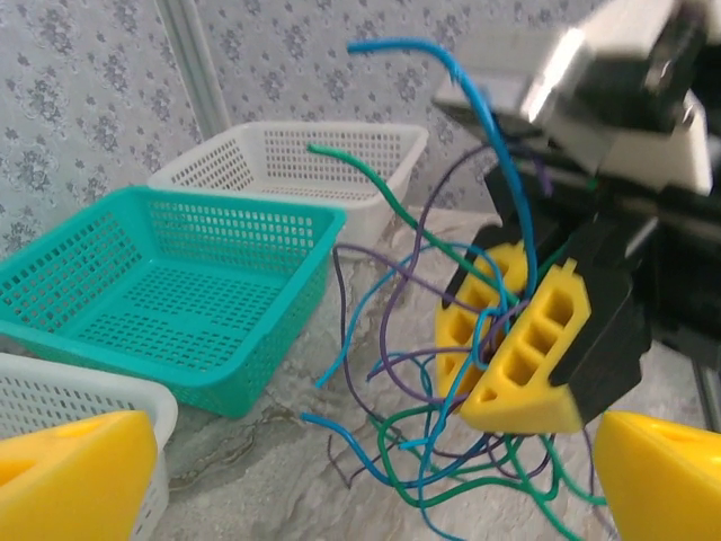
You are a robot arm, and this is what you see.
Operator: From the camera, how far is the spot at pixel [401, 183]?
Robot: Roughly 0.538 meters.
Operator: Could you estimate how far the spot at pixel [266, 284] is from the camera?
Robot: I'd say 0.567 meters.
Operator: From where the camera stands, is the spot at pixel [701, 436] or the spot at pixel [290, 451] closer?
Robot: Closer: the spot at pixel [701, 436]
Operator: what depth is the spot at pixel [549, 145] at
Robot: Estimated at 0.129 meters.
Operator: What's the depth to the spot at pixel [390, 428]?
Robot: Estimated at 0.389 meters.
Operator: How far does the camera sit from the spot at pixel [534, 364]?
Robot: 0.144 meters or so.
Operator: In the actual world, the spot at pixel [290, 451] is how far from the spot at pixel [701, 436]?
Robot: Looks like 0.357 meters.
